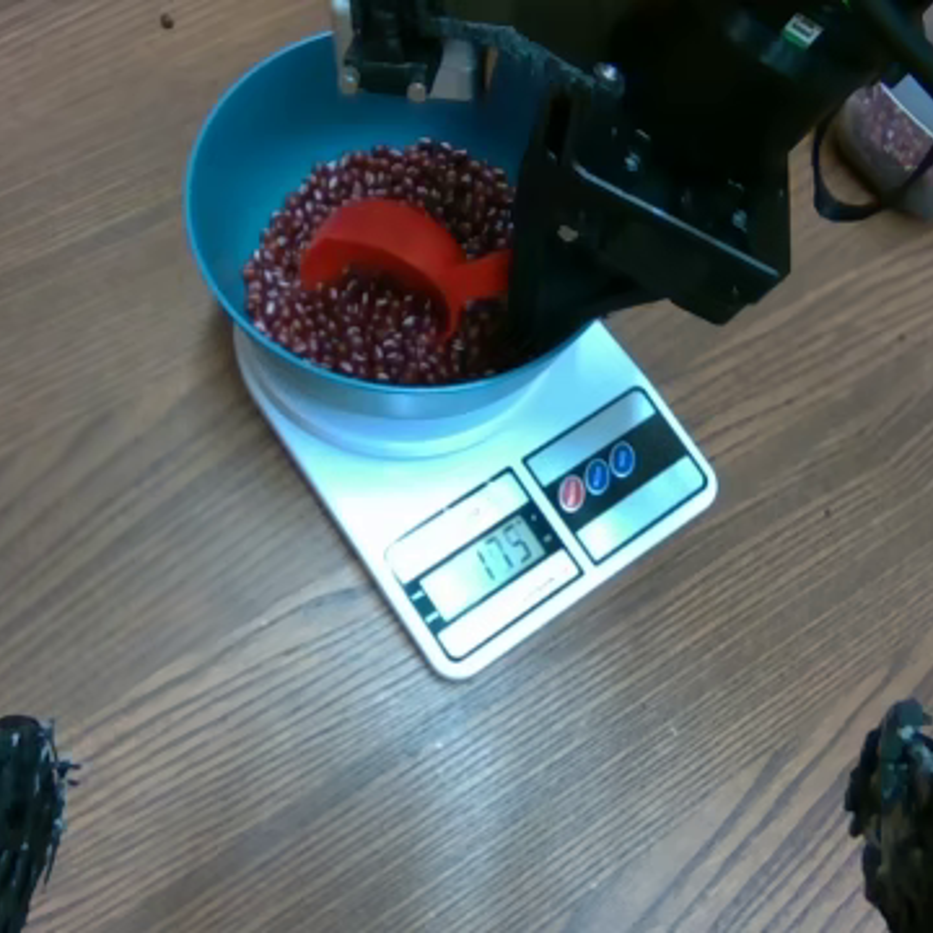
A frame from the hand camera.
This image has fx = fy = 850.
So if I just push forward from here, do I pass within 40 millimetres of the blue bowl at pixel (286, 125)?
no
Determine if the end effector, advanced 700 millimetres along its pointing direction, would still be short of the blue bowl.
no
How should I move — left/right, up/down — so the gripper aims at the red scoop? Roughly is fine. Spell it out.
thirty-two millimetres left, thirteen millimetres up
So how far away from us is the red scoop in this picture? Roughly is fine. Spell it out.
three hundred twelve millimetres
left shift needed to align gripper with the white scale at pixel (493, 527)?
no
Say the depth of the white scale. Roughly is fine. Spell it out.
three hundred fifty-three millimetres
